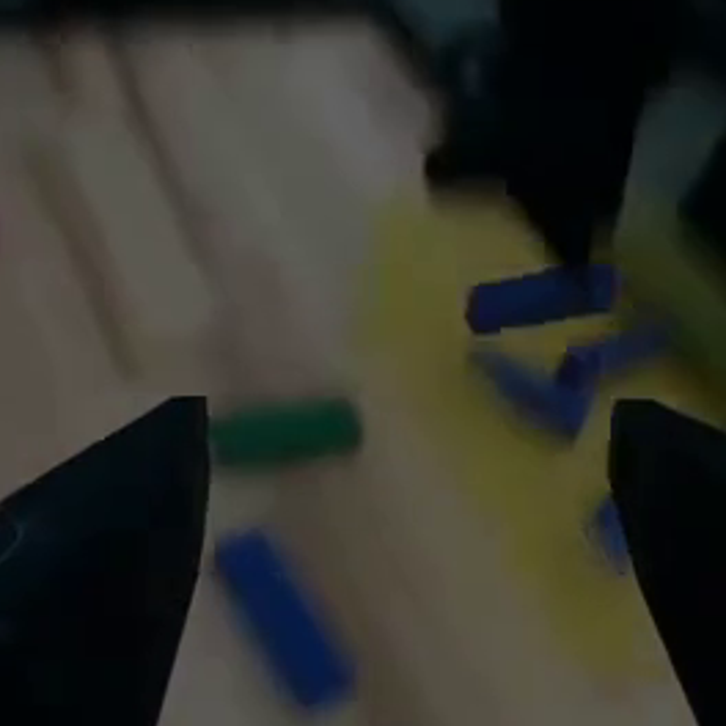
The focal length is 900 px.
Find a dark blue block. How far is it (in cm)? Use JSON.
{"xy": [309, 661], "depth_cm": 34.3}
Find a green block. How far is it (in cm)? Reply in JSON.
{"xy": [273, 435], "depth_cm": 41.8}
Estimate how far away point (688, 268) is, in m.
0.51
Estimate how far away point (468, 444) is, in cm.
45.7
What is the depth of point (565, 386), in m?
0.49
